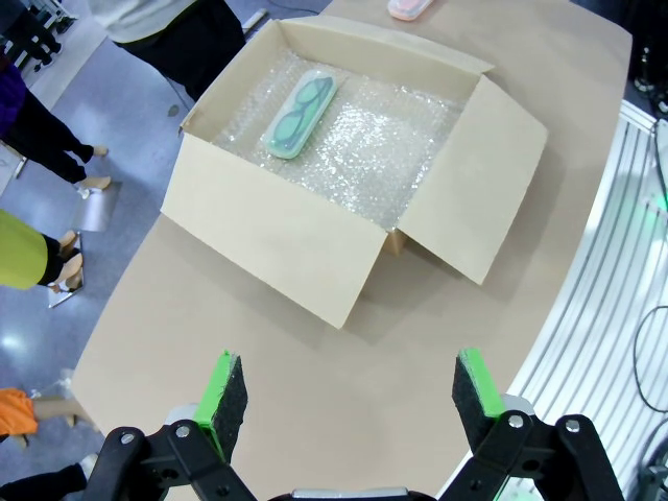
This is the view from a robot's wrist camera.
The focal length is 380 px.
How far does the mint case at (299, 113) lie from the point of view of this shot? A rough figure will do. Approx. 56 centimeters
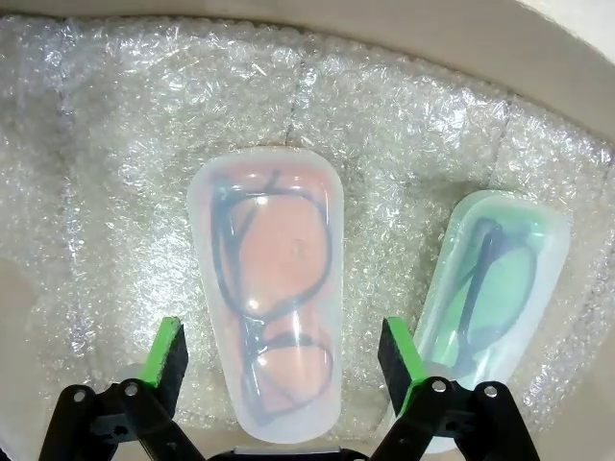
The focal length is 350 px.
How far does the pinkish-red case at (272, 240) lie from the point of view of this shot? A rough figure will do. Approx. 16 centimeters
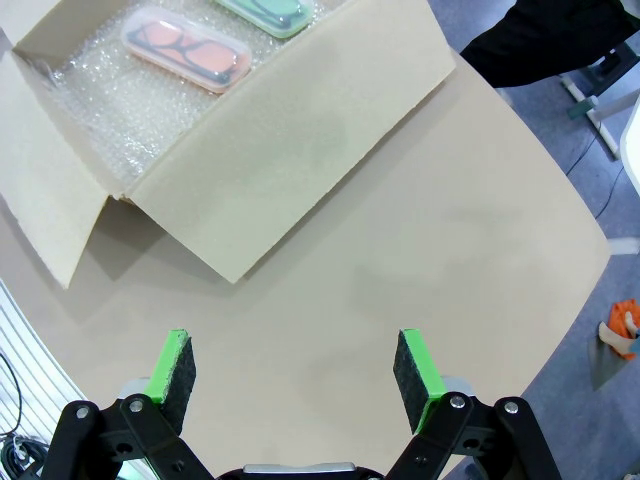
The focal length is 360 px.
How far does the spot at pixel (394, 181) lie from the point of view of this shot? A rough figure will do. Approx. 37 centimeters
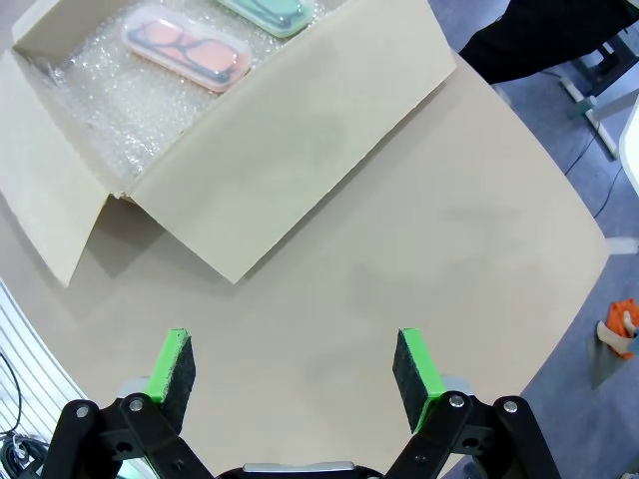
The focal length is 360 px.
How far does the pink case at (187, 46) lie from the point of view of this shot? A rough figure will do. Approx. 35 centimeters
